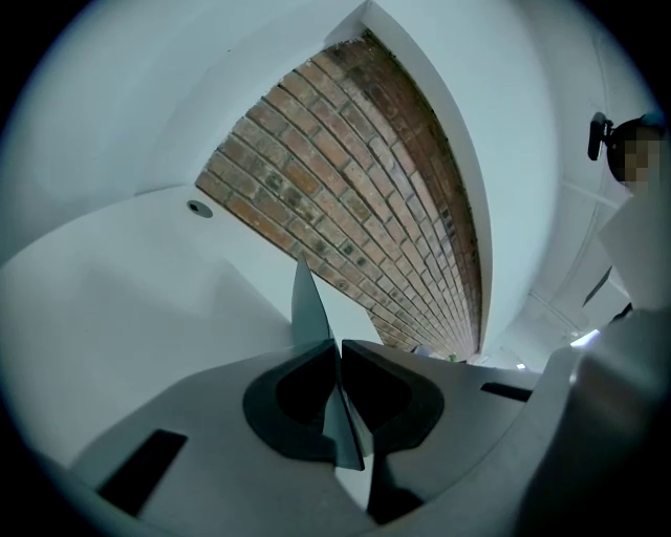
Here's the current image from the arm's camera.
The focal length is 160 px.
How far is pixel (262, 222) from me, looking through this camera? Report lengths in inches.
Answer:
17.3in
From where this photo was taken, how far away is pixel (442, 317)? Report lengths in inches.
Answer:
41.9in
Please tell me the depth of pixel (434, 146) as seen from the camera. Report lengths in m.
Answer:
0.438m
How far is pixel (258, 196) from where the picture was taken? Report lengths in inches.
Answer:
15.8in
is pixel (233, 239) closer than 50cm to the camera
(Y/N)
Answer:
Y
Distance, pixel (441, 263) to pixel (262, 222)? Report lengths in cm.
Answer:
83.9cm
